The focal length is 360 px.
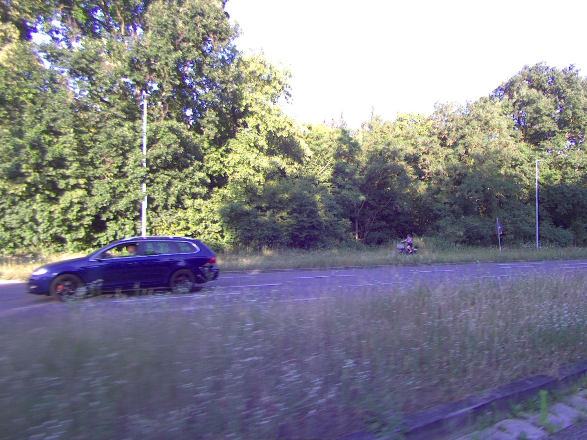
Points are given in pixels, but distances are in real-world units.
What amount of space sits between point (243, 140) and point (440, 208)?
18.7 meters

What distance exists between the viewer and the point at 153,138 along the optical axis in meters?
23.3

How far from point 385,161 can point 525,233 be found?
20.7 meters

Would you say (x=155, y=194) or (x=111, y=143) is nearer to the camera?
(x=111, y=143)

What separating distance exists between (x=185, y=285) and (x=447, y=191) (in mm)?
29672

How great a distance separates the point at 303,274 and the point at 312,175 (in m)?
18.6

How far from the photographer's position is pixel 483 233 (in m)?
31.3

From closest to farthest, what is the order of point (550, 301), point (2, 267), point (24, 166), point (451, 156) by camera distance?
point (550, 301) < point (2, 267) < point (24, 166) < point (451, 156)

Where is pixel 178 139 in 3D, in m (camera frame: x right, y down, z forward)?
(-7.04, -4.81, 22.86)

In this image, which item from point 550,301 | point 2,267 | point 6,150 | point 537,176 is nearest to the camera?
point 550,301

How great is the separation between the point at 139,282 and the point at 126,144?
12.8 metres

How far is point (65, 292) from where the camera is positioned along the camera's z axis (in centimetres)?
969

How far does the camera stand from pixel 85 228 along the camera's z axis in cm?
2068

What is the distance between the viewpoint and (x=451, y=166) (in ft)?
107

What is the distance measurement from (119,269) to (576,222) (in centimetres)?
4457

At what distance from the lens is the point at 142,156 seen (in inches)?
784

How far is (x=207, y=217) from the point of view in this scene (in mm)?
22080

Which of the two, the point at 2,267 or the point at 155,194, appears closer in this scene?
the point at 2,267

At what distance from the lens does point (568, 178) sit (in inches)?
1470

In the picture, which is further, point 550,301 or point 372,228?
point 372,228

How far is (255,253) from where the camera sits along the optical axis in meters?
22.5

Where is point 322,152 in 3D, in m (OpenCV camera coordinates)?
(2.68, -5.95, 33.20)

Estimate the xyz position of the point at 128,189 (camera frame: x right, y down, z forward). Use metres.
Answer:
(-9.29, -1.67, 21.09)
